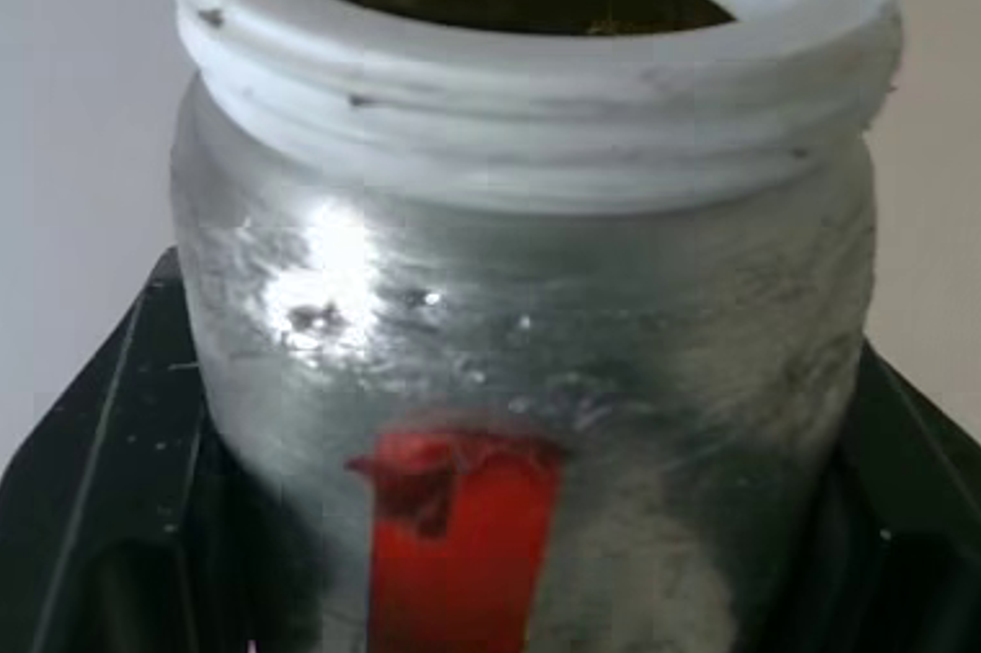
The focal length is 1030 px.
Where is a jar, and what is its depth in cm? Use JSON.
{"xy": [522, 318], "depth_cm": 5.3}
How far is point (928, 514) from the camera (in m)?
0.06
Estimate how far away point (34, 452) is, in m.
0.07
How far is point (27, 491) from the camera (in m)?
0.06
